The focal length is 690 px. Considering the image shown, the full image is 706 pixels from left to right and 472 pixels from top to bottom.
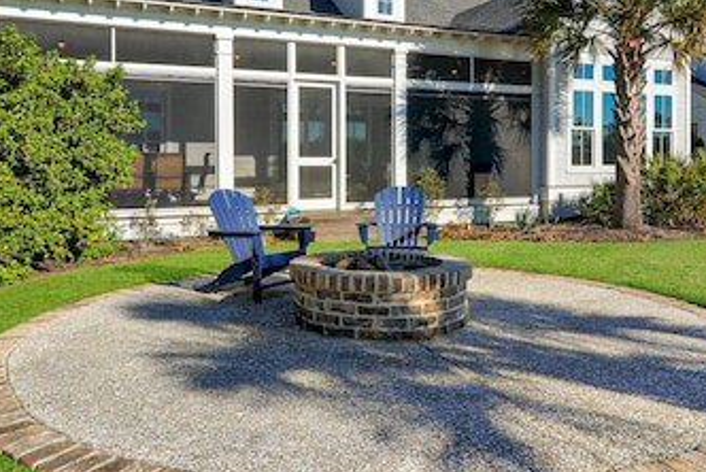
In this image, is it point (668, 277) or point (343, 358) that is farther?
point (668, 277)

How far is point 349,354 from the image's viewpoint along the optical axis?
17.0 feet

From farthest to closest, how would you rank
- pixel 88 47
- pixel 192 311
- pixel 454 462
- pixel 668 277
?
pixel 88 47, pixel 668 277, pixel 192 311, pixel 454 462

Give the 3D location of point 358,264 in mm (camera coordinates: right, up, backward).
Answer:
(51, -252, -6383)

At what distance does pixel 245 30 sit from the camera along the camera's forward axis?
41.9 feet

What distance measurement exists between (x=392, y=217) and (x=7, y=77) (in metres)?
4.92

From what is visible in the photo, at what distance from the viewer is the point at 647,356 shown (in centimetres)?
512

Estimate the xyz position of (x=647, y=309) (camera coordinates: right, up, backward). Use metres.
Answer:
(2.82, -0.69, -6.63)

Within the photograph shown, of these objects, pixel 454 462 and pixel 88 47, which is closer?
pixel 454 462

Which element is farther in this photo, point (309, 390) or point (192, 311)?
point (192, 311)

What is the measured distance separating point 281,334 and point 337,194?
8666 mm

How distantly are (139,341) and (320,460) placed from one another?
2648 millimetres

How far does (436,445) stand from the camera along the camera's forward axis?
3.53 m

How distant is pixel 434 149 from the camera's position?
15073 millimetres

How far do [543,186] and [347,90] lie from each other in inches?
214

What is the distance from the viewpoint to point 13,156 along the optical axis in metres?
7.99

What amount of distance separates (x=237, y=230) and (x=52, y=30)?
6.81 m

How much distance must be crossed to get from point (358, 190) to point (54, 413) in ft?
35.6

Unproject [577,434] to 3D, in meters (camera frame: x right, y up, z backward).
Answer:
(1.17, -1.03, -3.68)

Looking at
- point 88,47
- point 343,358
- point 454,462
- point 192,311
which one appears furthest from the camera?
point 88,47

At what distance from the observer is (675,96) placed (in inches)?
700

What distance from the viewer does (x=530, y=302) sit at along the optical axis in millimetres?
6870

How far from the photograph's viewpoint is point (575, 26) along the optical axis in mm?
13597
